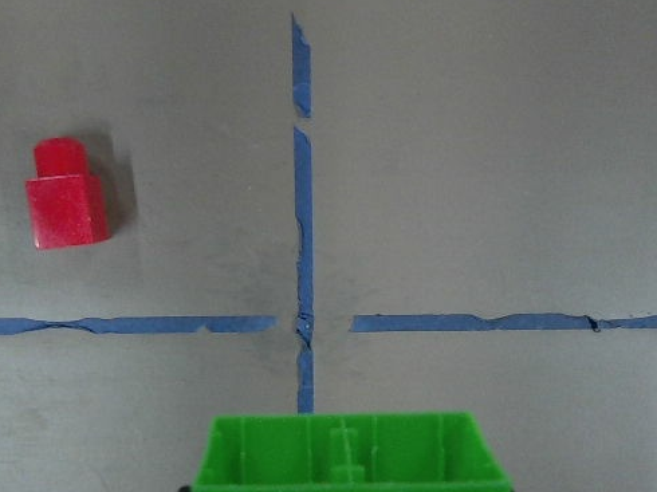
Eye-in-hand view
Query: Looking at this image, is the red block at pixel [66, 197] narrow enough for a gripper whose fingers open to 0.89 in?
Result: no
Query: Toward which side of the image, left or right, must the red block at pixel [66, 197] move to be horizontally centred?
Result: right
